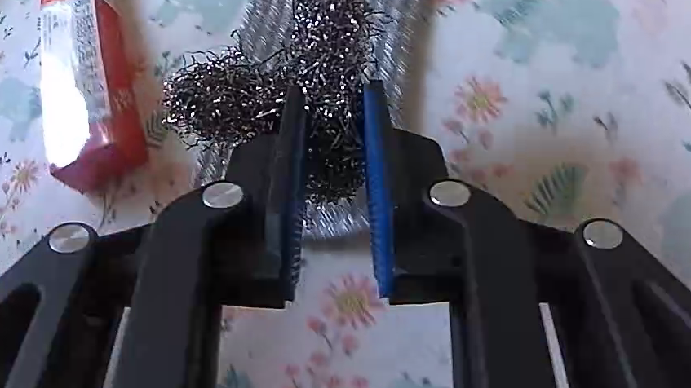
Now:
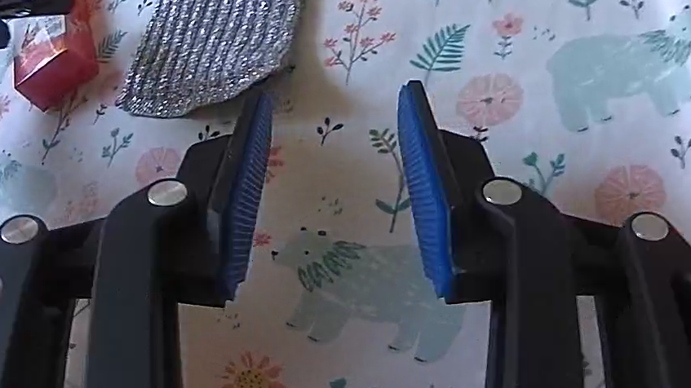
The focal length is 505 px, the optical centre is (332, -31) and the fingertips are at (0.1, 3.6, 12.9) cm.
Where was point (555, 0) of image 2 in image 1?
[671, 143]
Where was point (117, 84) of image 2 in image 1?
[175, 178]
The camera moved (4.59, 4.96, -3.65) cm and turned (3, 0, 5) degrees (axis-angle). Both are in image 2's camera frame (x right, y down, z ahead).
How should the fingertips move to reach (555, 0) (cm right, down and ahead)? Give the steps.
Same point in image 1: (671, 143)
Lens distortion: too large to triangulate
Estimated depth ≈ 18.3 cm
Right of the camera ≈ 8.7 cm
Down from the camera ≈ 1.2 cm
From the fingertips = (right, down, depth) - fingertips = (8.7, 1.2, 18.3) - (0.1, 3.6, 12.9) = (8.6, -2.4, 5.4) cm
Between the fingers? no
